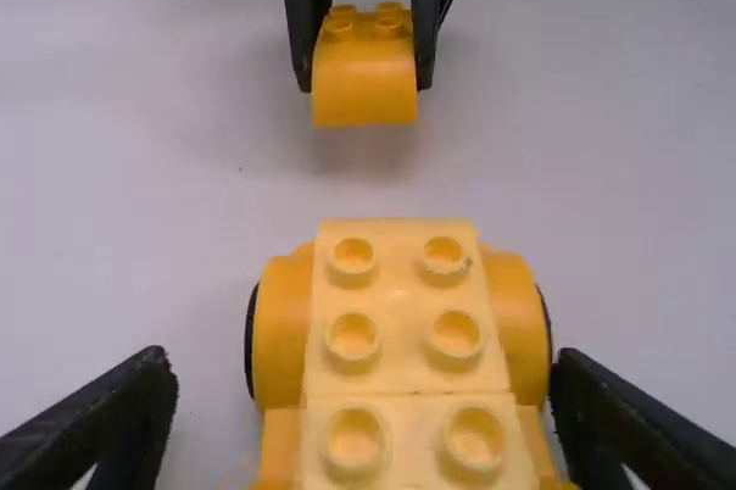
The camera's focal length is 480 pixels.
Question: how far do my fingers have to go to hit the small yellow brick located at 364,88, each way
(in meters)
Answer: The small yellow brick located at 364,88 is 0.00m to the right, 0.04m up and 0.07m forward.

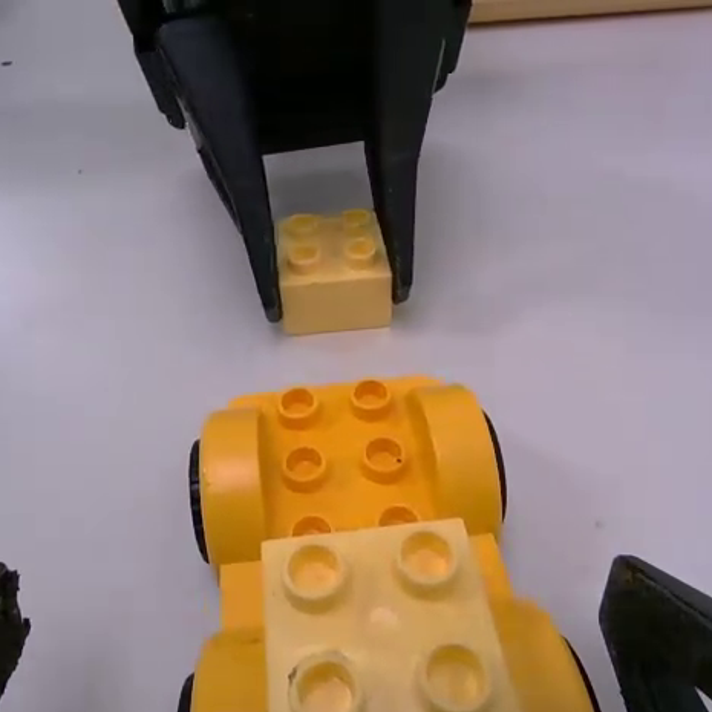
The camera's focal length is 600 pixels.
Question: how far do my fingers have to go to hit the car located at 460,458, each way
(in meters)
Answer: The car located at 460,458 is 0.03m to the right, 0.01m up and 0.02m forward.

